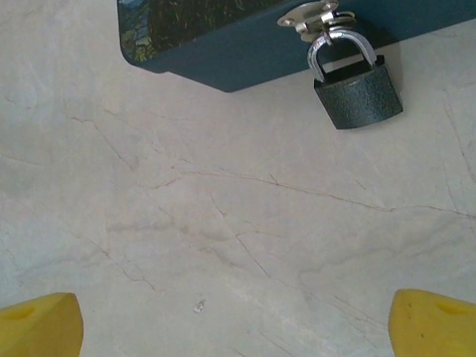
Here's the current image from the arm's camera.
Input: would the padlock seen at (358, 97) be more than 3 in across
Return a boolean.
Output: false
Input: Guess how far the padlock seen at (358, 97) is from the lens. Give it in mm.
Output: ~173 mm
